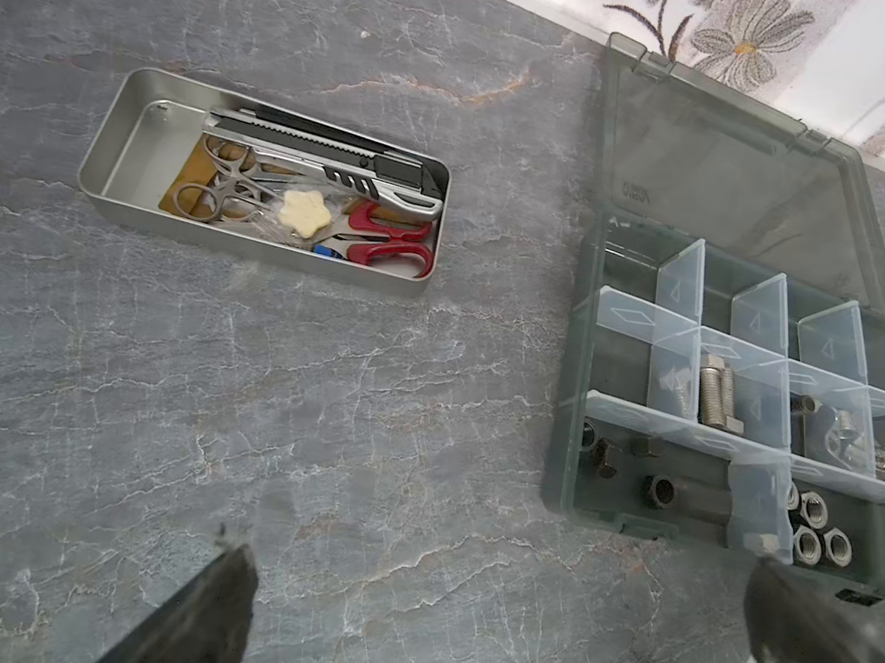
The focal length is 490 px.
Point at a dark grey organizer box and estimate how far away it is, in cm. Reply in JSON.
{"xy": [561, 464], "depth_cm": 29.0}
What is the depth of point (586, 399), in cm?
28.9
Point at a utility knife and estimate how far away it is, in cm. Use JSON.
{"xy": [325, 165], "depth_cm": 31.2}
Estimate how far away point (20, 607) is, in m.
0.23
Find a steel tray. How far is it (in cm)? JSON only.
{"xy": [143, 151], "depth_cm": 29.8}
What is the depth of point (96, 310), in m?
0.27
